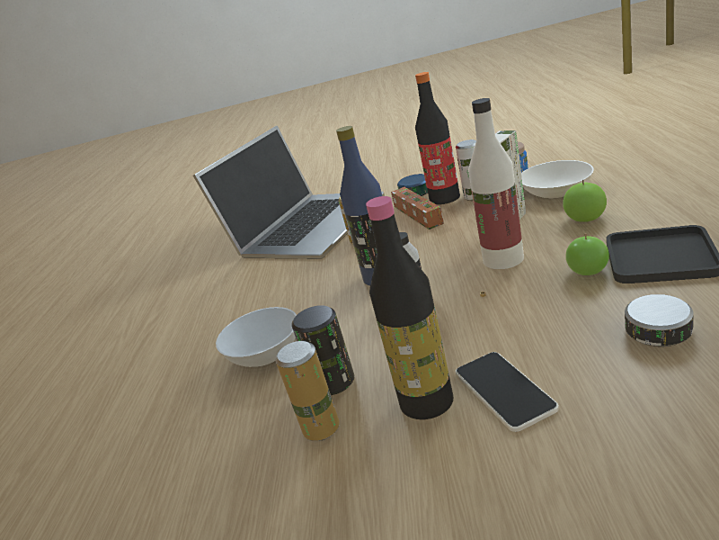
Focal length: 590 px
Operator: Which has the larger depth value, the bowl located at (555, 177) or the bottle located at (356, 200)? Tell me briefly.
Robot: Farther: the bowl
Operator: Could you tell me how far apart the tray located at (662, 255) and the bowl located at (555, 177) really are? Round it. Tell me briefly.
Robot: I get 42 centimeters.
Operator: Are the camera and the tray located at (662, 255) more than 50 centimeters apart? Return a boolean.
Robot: True
